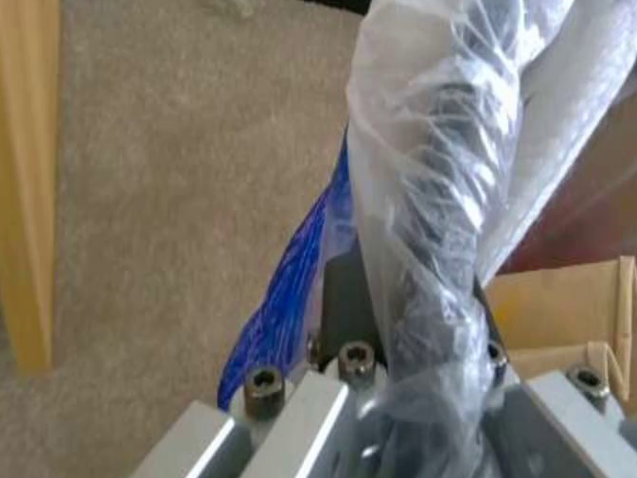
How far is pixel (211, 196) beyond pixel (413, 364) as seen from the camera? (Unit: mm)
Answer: Roughly 451 mm farther from the camera.
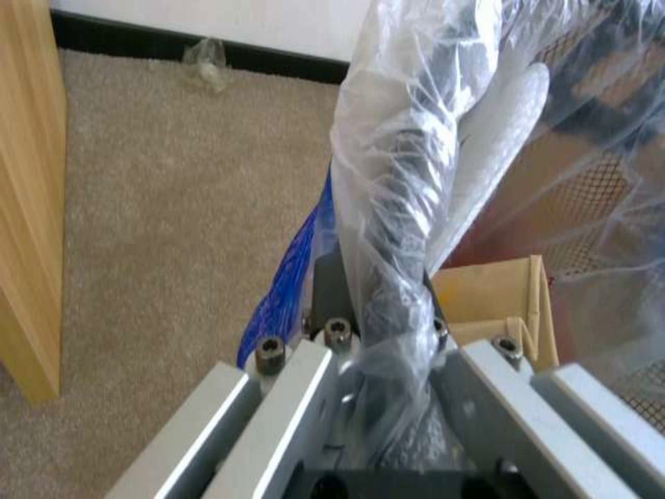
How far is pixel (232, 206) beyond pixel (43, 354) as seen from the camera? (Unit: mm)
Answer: Roughly 241 mm farther from the camera.
